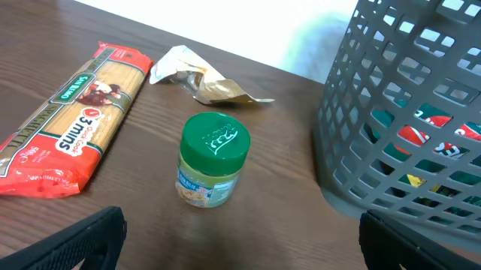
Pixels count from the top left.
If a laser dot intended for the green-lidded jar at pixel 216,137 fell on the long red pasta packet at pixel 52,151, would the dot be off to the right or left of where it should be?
left

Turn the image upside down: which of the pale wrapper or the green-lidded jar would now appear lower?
the pale wrapper

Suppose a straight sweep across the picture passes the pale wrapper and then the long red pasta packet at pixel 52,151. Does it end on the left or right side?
left

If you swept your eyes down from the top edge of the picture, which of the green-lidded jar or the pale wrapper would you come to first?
the pale wrapper

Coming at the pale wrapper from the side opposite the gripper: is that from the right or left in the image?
left

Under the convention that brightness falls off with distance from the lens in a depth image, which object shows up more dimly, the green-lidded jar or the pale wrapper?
the pale wrapper

